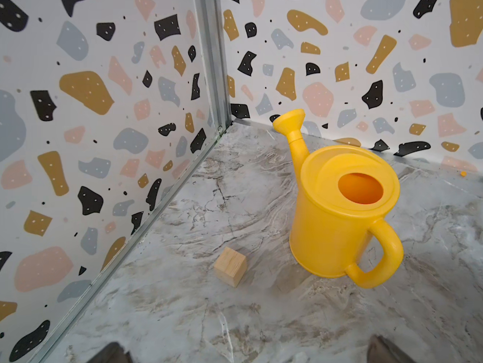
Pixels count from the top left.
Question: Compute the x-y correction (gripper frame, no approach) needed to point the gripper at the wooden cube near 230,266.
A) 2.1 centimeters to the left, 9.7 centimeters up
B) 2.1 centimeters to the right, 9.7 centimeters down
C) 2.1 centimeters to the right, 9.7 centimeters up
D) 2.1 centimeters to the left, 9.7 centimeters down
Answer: D) 2.1 centimeters to the left, 9.7 centimeters down

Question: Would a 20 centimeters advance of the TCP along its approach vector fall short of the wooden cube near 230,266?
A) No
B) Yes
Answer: A) No

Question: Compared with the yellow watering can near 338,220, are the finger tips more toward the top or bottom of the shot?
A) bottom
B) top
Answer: A) bottom

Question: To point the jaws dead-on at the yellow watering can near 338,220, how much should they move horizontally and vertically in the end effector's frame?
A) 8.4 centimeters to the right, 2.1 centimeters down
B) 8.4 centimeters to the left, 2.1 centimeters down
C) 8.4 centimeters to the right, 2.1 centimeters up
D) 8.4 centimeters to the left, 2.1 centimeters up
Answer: A) 8.4 centimeters to the right, 2.1 centimeters down

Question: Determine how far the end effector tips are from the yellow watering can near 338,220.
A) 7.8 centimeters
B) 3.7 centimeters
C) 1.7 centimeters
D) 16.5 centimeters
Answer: D) 16.5 centimeters

